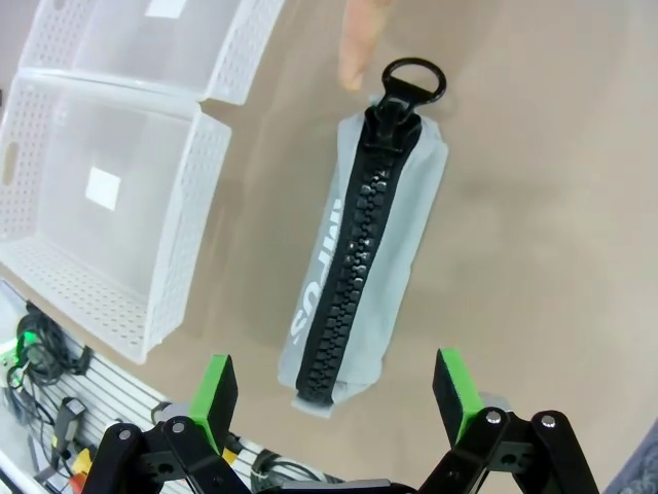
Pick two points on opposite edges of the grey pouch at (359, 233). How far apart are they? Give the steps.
Physical span ≈ 7.7 cm
Opposite edges: (321, 224), (417, 249)
Span in the image = √((417 − 321)² + (249 − 224)²) = 99 px
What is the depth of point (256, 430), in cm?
35.0
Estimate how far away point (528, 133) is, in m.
0.255
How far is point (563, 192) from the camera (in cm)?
25.6
